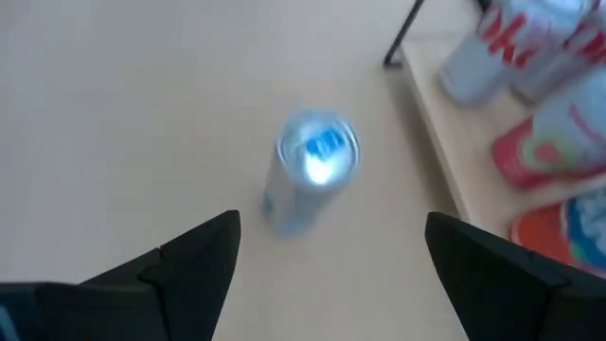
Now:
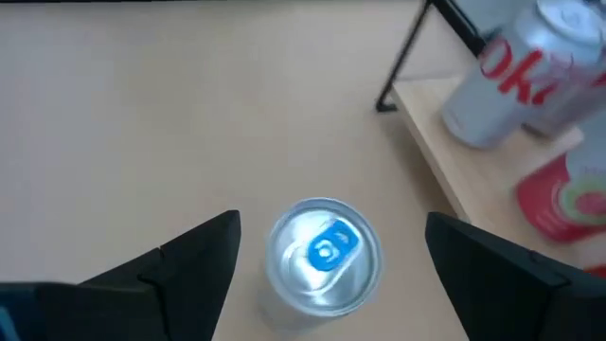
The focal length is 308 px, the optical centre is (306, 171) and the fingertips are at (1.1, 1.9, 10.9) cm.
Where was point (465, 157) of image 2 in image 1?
[454, 115]
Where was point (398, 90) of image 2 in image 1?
[405, 49]
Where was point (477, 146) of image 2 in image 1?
[466, 104]
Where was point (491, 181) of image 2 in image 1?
[473, 136]
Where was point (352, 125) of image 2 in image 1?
[360, 81]
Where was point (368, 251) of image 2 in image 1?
[352, 150]
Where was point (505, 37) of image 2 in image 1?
[499, 2]
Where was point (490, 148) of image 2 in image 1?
[477, 106]
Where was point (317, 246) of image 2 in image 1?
[315, 143]
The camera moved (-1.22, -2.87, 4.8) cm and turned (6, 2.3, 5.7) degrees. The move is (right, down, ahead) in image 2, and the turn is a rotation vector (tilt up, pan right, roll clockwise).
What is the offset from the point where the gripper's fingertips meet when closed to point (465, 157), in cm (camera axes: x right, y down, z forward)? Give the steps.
Same point in image 1: (454, 115)
Lens distortion: small
Without the rotation = (454, 115) rotated by (-6, -2.3, -5.7) degrees = (432, 135)
Disparity in x = 432 - 465 = -33 px
Pixels from centre = 432 - 306 = 126 px
Depth = (focal length * move right - pixels from centre * move ahead) / disparity = (308 * (-1.22) - 126 * 4.8) / (-33) = (-375.76 - 604.8) / (-33) = -980.56 / (-33) = 29.7 cm
Right of the camera = (x - centre x) * depth / focal length = (465 - 306) * 29.7 / 308 = 15.3 cm
Down from the camera = (y - centre y) * depth / focal length = (157 - 171) * 29.7 / 308 = -1.4 cm
Offset = (right, down, depth) - fingertips = (15.3, -1.4, 29.7) - (1.1, 1.9, 10.9) = (14.2, -3.3, 18.8) cm
Between the fingers? no
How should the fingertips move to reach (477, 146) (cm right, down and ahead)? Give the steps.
Same point in image 1: (466, 104)
Lens distortion: small
Without the rotation = (466, 104) rotated by (-6, -2.3, -5.7) degrees = (442, 124)
Disparity in x = 442 - 477 = -35 px
Pixels from centre = 442 - 306 = 136 px
Depth = (focal length * move right - pixels from centre * move ahead) / disparity = (308 * (-1.22) - 136 * 4.8) / (-35) = (-375.76 - 652.8) / (-35) = -1028.56 / (-35) = 29.4 cm
Right of the camera ≈ 16.5 cm
Down from the camera ≈ -2.4 cm
Offset = (right, down, depth) - fingertips = (16.5, -2.4, 29.4) - (1.1, 1.9, 10.9) = (15.4, -4.3, 18.5) cm
Between the fingers? no
